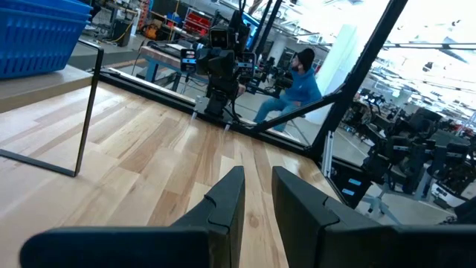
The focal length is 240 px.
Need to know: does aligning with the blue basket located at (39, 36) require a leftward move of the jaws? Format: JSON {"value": true}
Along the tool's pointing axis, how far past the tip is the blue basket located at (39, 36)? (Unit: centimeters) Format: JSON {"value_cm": 11.5}
